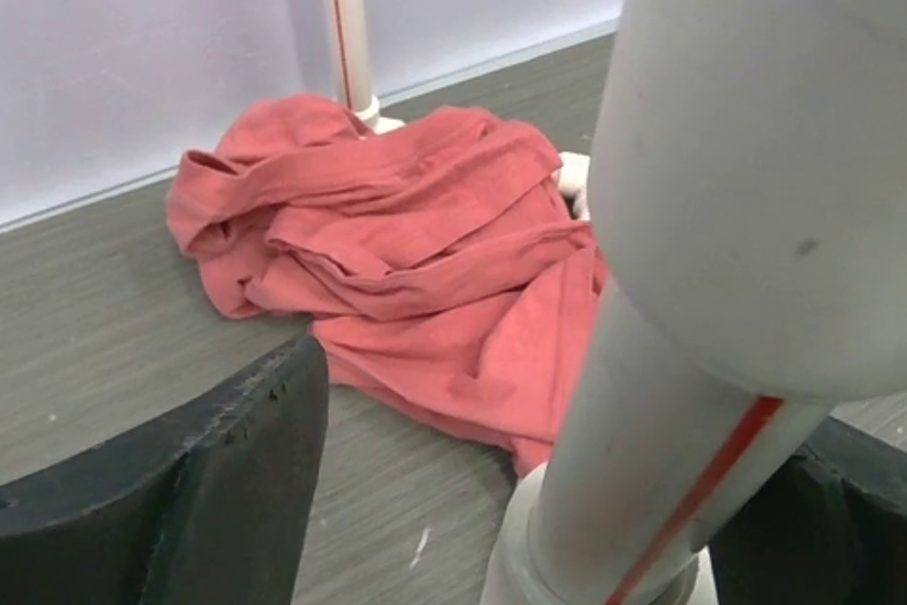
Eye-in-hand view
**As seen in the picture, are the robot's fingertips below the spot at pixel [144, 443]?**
No.

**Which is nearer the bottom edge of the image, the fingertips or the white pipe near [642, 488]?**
The white pipe near [642, 488].

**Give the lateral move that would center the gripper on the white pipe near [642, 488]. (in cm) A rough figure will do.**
Right: 2 centimeters.

